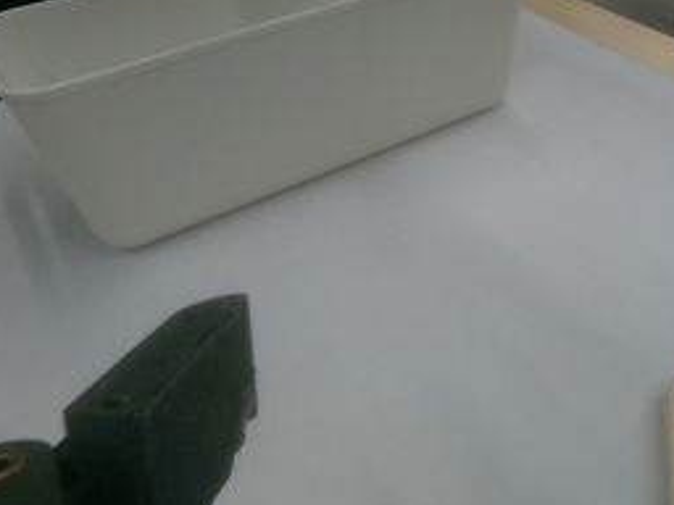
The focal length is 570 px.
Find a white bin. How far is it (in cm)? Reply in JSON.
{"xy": [198, 85], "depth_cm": 25.2}
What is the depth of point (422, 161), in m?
0.340
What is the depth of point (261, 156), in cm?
29.4
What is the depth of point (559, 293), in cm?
26.7
